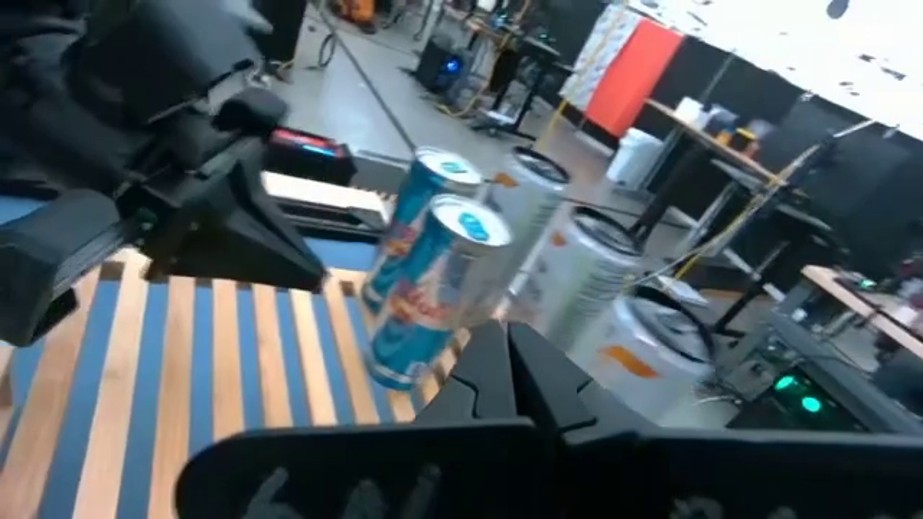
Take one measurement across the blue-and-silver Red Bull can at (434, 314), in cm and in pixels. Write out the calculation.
True size ≈ 14.0 cm
Edge pixels: (401, 388), (485, 206)
Size in the image = √((485 − 401)² + (388 − 206)²) = 200 px
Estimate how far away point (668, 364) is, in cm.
22.4
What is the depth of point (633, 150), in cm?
492.3
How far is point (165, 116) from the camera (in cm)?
19.4
